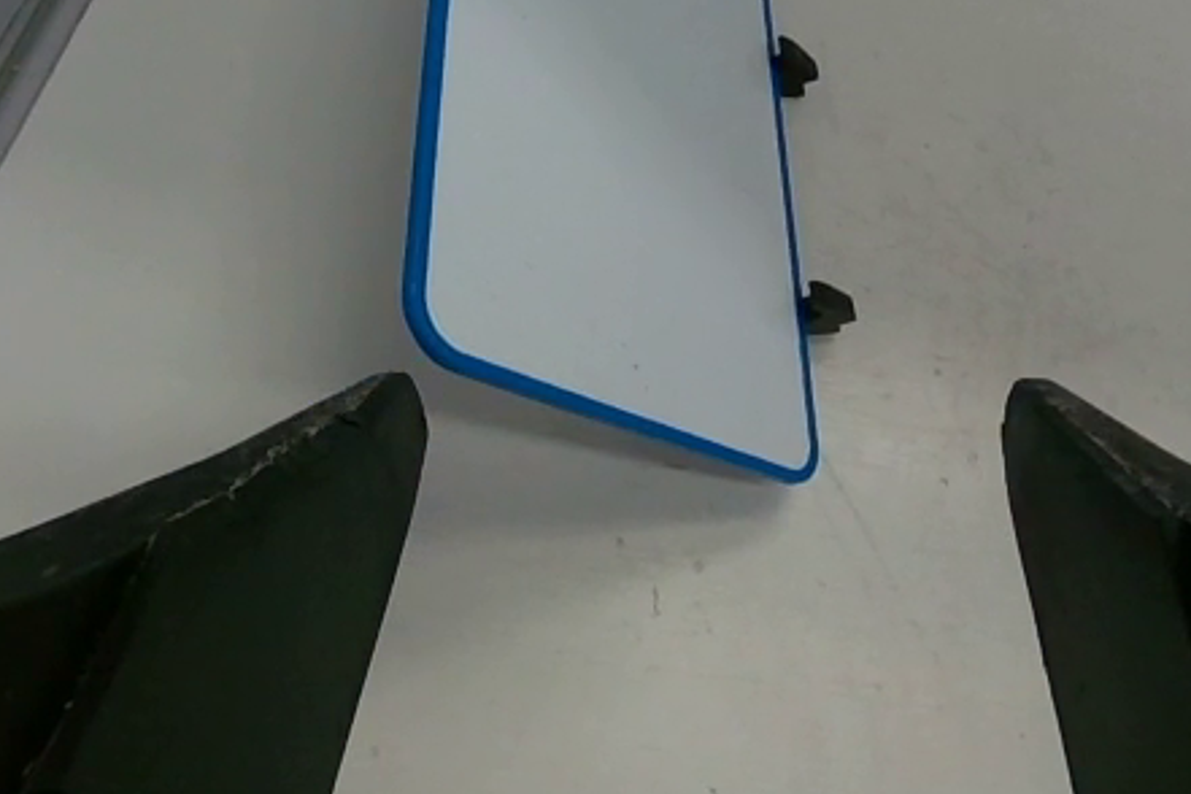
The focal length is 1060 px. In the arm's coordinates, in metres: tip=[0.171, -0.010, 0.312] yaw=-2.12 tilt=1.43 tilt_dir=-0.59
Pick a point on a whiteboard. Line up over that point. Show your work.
Whiteboard: at (606, 136)
Going straight down, the gripper lands at: (526, 718)
Error right in the image ≈ 0.001 m
Error up in the image ≈ 0.200 m
Image right, in the arm's axes = (cos(yaw), sin(yaw)) = (cos(-2.12), sin(-2.12)) = (-0.522, -0.853)
Image up, in the arm's axes = (-sin(yaw), cos(yaw)) = (0.853, -0.522)
Move = error right × image right + error up × image up = 0.001 × (-0.522, -0.853) + 0.200 × (0.853, -0.522) = (0.170, -0.105) m
Goal = tip + move = (0.171, -0.010) + (0.170, -0.105) = (0.341, -0.115) m
Length of the move = √(0.170² + (-0.105)²) = 0.200 m
Lined up already (within 0.02 m)? 0.200 ≥ 0.02, so no
